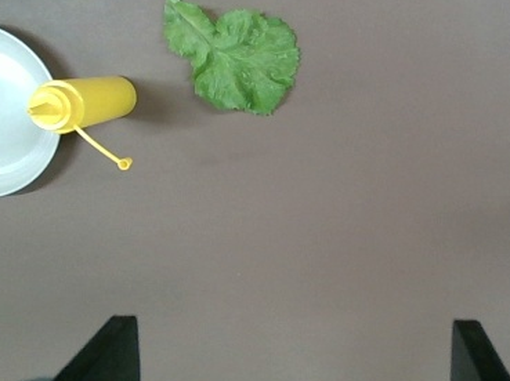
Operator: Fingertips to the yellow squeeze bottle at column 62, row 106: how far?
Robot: ~38.1 cm
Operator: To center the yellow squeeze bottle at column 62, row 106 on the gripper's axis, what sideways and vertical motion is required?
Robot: 22.1 cm left / 5.1 cm up
